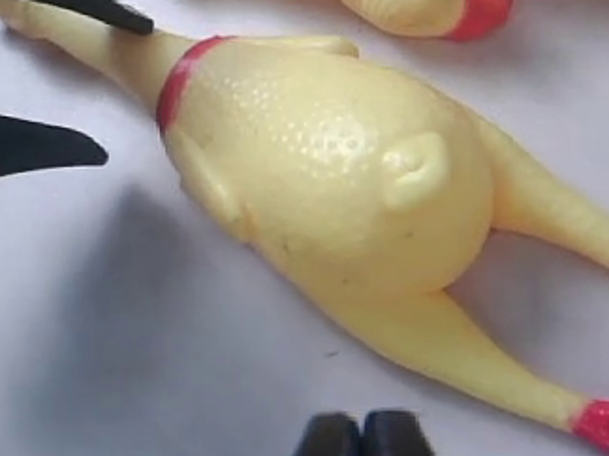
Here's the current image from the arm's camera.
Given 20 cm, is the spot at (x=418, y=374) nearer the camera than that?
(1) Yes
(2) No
2
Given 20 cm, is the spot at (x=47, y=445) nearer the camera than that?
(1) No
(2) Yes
1
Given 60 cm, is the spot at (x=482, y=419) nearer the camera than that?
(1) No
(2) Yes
2
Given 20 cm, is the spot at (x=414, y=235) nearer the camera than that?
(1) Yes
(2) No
2
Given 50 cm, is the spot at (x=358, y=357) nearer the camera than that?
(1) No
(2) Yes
2
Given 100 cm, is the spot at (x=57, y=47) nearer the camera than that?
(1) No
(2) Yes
2
